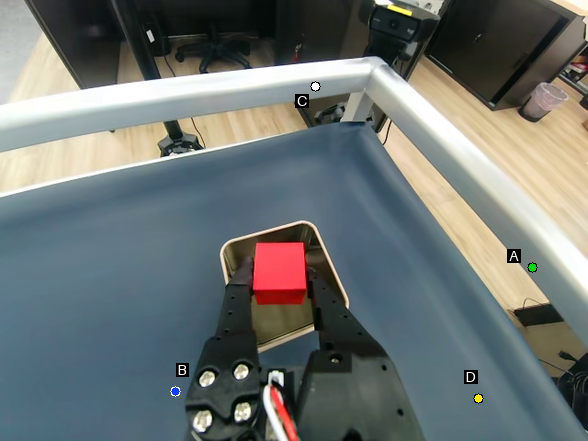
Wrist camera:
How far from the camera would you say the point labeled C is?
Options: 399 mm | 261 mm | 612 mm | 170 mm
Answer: 261 mm
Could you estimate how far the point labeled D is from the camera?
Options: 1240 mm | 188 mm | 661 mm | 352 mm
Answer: 188 mm
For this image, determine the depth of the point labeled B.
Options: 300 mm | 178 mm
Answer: 178 mm
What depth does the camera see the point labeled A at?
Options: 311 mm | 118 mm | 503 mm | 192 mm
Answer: 192 mm
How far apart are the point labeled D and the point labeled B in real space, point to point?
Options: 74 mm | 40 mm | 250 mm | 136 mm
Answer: 250 mm
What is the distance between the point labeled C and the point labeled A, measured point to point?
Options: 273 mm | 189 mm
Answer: 273 mm
